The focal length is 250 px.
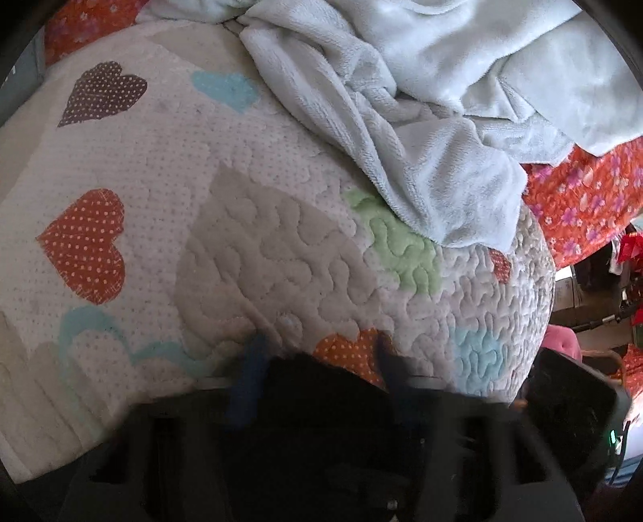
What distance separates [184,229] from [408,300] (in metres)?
0.145

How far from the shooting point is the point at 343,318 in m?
0.139

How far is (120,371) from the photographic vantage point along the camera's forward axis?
80 mm

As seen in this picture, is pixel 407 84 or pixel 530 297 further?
pixel 530 297

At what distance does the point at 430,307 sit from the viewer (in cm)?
16.6

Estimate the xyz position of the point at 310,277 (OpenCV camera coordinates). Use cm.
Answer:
(-0.5, 0.4, 13.7)

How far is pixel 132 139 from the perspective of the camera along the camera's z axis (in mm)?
100

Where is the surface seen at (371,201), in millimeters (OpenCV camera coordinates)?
(36, -49, 168)

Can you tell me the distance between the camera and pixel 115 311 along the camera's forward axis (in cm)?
8.7

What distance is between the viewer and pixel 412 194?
15.7 centimetres

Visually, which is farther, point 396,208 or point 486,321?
point 486,321

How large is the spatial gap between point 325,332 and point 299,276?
0.033 metres

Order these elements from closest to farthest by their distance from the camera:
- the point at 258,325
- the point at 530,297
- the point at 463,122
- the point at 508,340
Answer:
1. the point at 258,325
2. the point at 463,122
3. the point at 508,340
4. the point at 530,297

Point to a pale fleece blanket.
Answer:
(422, 121)

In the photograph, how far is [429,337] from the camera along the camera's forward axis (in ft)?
0.523

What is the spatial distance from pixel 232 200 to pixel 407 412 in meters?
0.128

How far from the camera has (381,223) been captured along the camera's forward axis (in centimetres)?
16.6

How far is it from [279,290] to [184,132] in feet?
0.375
